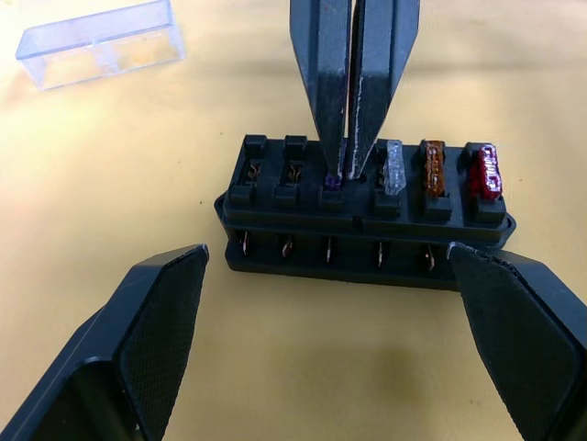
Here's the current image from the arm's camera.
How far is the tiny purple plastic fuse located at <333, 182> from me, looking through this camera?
4.7 in
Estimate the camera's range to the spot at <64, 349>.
2.4 in
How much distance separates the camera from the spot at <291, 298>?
5.1 in
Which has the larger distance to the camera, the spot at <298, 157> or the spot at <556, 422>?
The spot at <298, 157>
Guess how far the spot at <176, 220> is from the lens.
6.1 in
